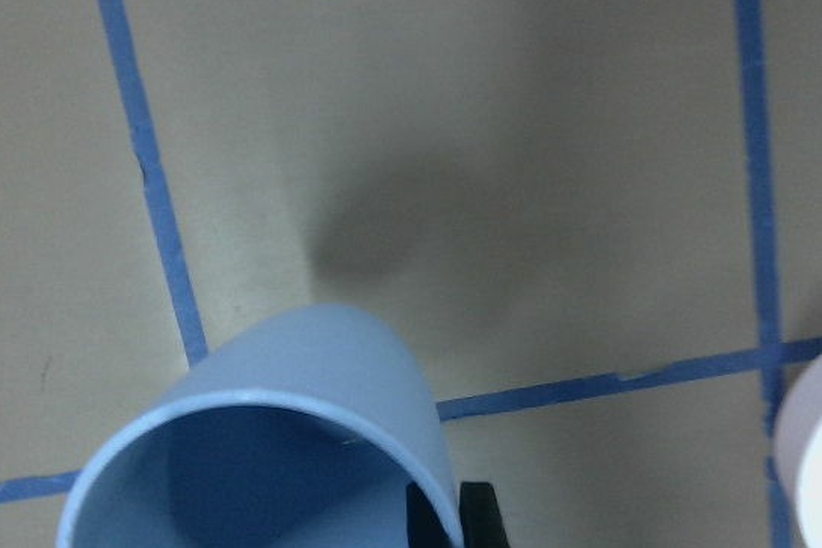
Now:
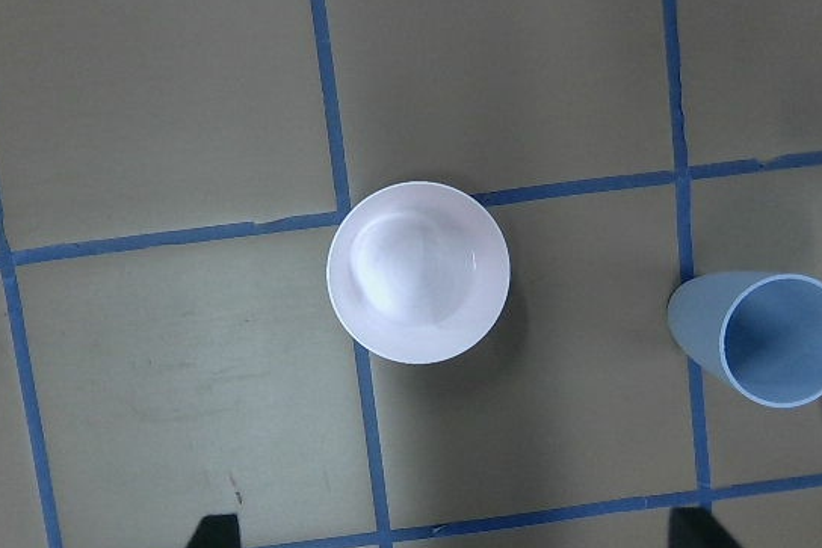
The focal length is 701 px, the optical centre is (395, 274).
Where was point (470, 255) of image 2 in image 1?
out of view
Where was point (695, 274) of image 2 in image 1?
out of view
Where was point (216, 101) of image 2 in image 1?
[557, 183]
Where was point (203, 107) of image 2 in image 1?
[534, 195]
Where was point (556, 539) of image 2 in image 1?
out of view
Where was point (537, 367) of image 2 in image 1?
out of view
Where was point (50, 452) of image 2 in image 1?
out of view
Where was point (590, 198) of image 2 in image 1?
out of view
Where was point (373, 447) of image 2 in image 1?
out of view
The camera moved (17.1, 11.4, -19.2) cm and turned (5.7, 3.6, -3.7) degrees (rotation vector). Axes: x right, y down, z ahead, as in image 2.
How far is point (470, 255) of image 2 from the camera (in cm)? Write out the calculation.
Same point in image 1: out of view, so can't triangulate
Depth by eye ~ 48.3 cm
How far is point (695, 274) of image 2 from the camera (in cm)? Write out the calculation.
Same point in image 1: out of view, so can't triangulate
Depth by eye ~ 50.3 cm
